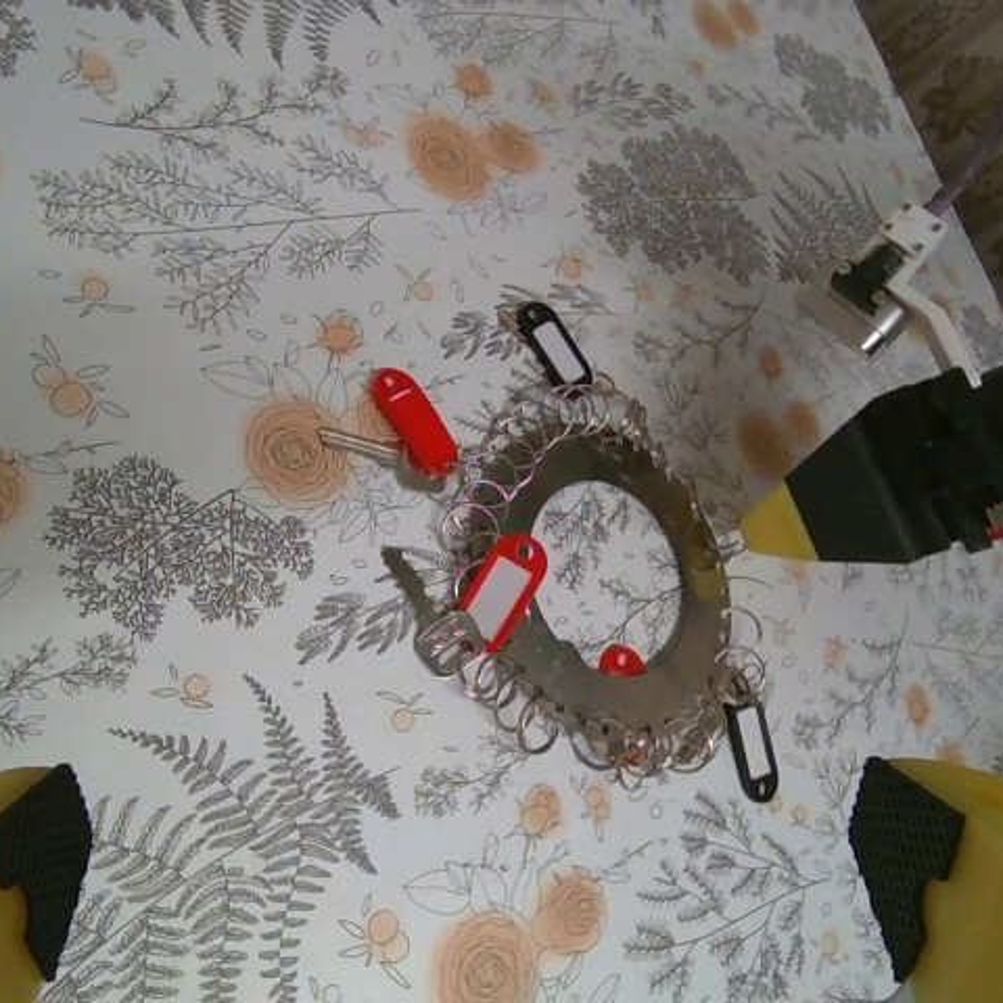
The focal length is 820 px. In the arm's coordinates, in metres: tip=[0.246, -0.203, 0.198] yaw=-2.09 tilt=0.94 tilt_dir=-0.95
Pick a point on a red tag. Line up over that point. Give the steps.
Red tag: at (402, 402)
Going straight down, the gripper lands at: (164, 816)
Offset right in the picture ≈ 0.069 m
Offset up in the picture ≈ 0.151 m
Picture right, in the arm's axes = (cos(yaw), sin(yaw)) = (cos(-2.09), sin(-2.09)) = (-0.496, -0.868)
Picture up, in the arm's axes = (-sin(yaw), cos(yaw)) = (0.868, -0.496)
Move = offset right * picture right + offset up * picture up = 0.069 * (-0.496, -0.868) + 0.151 * (0.868, -0.496) = (0.097, -0.135) m
New position = tip + move = (0.246, -0.203) + (0.097, -0.135) = (0.343, -0.338) m
Length of the move = sqrt(0.097^2 + (-0.135)^2) = 0.166 m
Lined up already (within 0.02 m)? 0.166 >= 0.02, so no
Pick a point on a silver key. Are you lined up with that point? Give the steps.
Silver key: at (393, 458)
Going straight down, the gripper lands at: (164, 816)
Offset right in the picture ≈ 0.071 m
Offset up in the picture ≈ 0.132 m
Picture right, in the arm's axes = (cos(yaw), sin(yaw)) = (cos(-2.09), sin(-2.09)) = (-0.496, -0.868)
Picture up, in the arm's axes = (-sin(yaw), cos(yaw)) = (0.868, -0.496)
Move = offset right * picture right + offset up * picture up = 0.071 * (-0.496, -0.868) + 0.132 * (0.868, -0.496) = (0.079, -0.127) m
New position = tip + move = (0.246, -0.203) + (0.079, -0.127) = (0.325, -0.330) m
Length of the move = sqrt(0.079^2 + (-0.127)^2) = 0.150 m
Lined up (within 0.02 m)? 0.150 >= 0.02, so no
